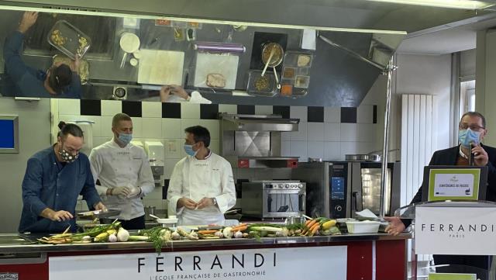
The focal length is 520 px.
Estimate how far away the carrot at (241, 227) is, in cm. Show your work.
Edge pixels: (232, 228), (248, 225)
Real span parallel to the image plane ≈ 11.3 cm
Span in pixels = √((248 − 232)² + (228 − 225)²) = 16 px
Depth = focal length × real span ÷ span in pixels = 520 × 11.3 ÷ 16 = 367.2 cm
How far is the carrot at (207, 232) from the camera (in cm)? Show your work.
Edge pixels: (197, 232), (218, 231)
Real span parallel to the image plane ≈ 14.4 cm
Span in pixels = √((218 − 197)² + (232 − 231)²) = 21 px
Depth = focal length × real span ÷ span in pixels = 520 × 14.4 ÷ 21 = 356.6 cm
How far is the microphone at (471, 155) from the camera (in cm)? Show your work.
Edge pixels: (471, 142), (471, 165)
Real span parallel to the image plane ≈ 16.8 cm
Span in pixels = 165 − 142 = 23 px
Depth = focal length × real span ÷ span in pixels = 520 × 16.8 ÷ 23 = 379.8 cm
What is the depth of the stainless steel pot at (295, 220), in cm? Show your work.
Edge pixels: (285, 220), (306, 220)
Real span parallel to the image plane ≈ 16.1 cm
Span in pixels = 306 − 285 = 21 px
Depth = focal length × real span ÷ span in pixels = 520 × 16.1 ÷ 21 = 398.7 cm
